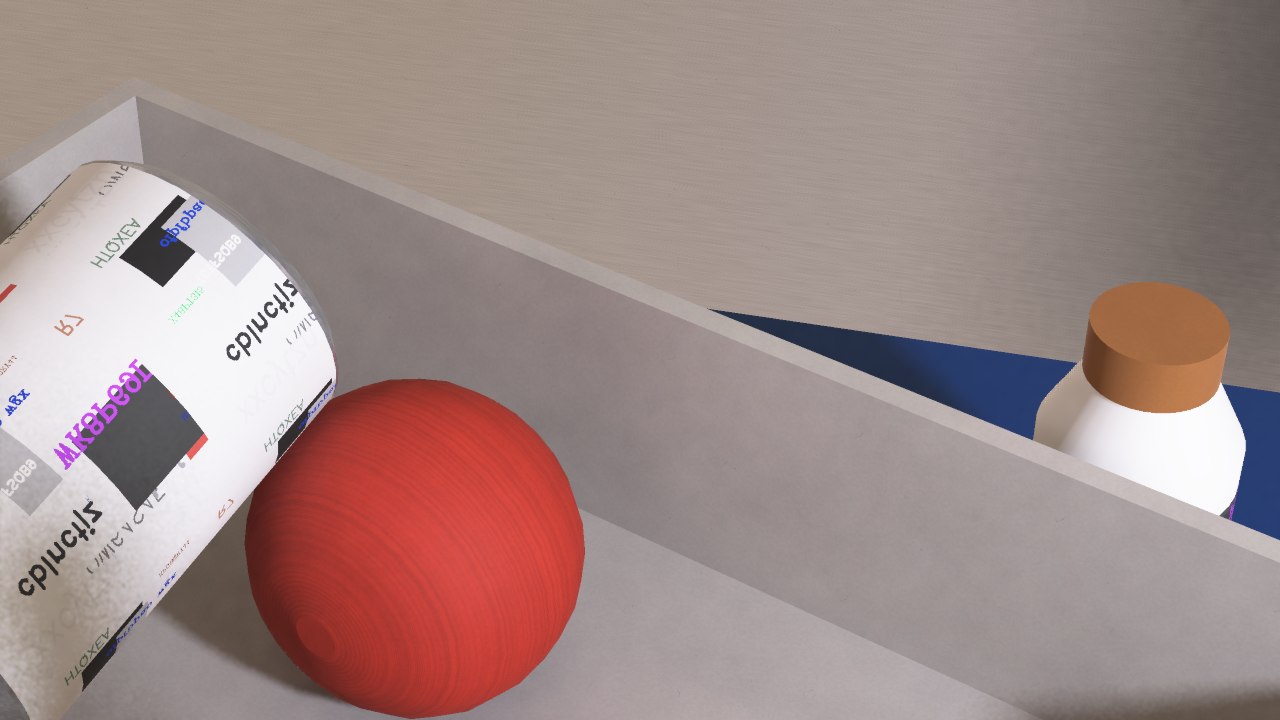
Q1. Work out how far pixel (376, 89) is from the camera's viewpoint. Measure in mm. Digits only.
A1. 2025

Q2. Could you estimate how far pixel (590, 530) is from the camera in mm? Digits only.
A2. 639

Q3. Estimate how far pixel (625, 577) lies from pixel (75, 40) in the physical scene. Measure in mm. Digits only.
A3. 1552

